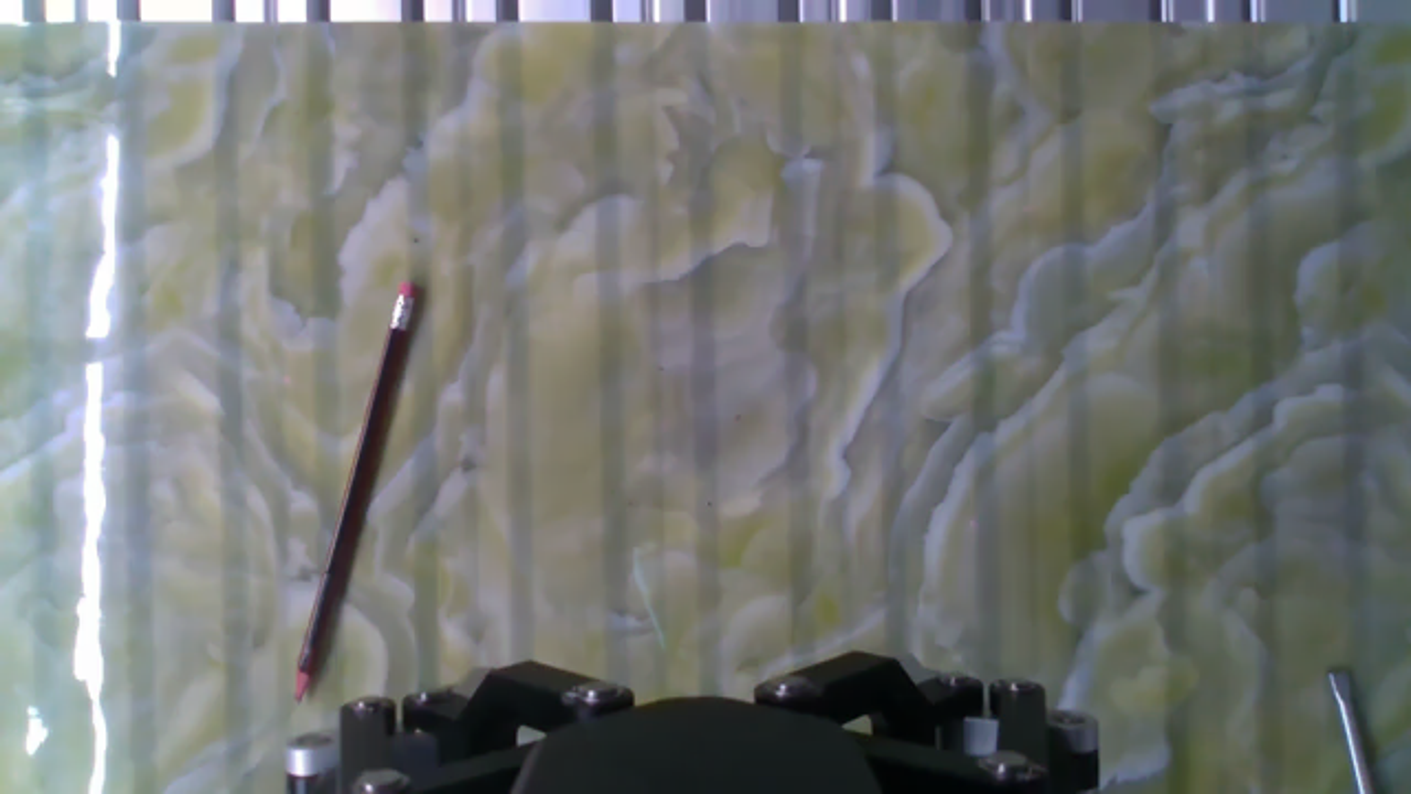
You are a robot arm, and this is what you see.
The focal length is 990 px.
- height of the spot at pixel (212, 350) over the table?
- 0.0 inches.
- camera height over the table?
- 16.7 inches.
